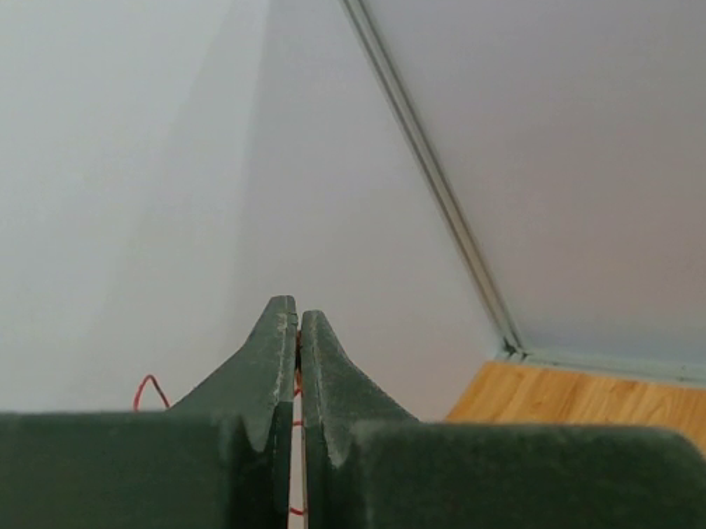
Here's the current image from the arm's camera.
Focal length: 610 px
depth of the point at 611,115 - 857 mm
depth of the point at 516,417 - 1059 mm
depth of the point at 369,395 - 93 mm
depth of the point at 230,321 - 827 mm
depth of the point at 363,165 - 994 mm
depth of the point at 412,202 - 1075 mm
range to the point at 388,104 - 1031 mm
